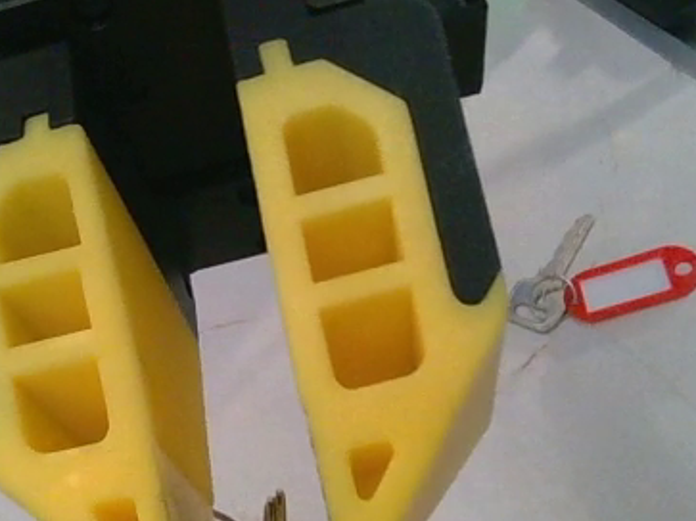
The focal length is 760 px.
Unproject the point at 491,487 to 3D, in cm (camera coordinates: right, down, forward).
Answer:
(5.4, 8.6, 28.7)

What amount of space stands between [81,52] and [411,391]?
6.9cm

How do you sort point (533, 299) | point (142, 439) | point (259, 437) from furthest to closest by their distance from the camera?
point (259, 437), point (533, 299), point (142, 439)

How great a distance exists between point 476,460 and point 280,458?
0.304ft

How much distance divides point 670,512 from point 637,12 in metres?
0.22

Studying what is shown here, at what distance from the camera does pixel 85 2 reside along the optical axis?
0.10 meters

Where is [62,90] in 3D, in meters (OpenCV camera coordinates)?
(-0.039, -0.023, 0.100)

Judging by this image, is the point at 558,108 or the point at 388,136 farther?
the point at 558,108

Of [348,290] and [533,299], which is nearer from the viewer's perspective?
[348,290]

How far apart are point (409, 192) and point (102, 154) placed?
1.70 inches

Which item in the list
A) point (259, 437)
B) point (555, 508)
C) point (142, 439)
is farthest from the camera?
point (259, 437)

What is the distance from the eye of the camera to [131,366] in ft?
0.29

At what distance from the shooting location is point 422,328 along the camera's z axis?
87 mm

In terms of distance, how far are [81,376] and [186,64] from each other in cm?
5.2

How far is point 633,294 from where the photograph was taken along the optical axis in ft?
0.97

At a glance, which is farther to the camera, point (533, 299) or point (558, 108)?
point (558, 108)

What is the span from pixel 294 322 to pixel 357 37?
37 mm

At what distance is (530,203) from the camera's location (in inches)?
13.34

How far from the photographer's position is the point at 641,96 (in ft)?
1.11

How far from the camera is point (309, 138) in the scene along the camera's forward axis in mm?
97

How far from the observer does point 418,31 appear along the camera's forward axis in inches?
3.85

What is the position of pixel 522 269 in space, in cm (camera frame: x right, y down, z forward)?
(7.2, 0.4, 32.5)

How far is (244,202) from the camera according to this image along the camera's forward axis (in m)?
0.14
